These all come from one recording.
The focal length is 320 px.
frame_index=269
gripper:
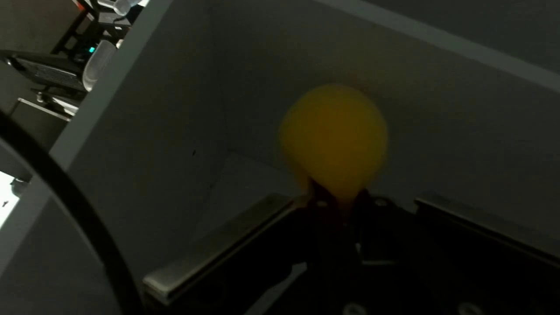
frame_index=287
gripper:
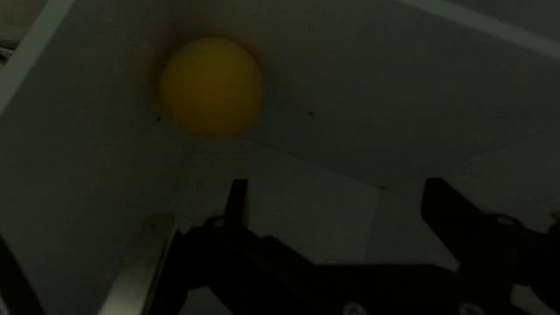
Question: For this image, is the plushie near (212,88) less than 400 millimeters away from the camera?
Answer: yes

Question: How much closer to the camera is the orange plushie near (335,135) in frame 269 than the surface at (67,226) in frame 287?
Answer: 39 millimeters

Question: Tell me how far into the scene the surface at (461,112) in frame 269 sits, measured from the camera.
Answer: 160 millimeters

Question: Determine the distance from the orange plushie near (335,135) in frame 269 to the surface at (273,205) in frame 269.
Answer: 44 millimeters

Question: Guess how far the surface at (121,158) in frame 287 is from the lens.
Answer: 213 millimeters

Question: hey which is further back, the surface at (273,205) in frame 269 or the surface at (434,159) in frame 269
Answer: the surface at (434,159) in frame 269

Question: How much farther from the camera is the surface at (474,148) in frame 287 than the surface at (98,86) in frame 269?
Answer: 100 millimeters

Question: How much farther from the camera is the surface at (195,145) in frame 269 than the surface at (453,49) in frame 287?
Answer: 87 millimeters

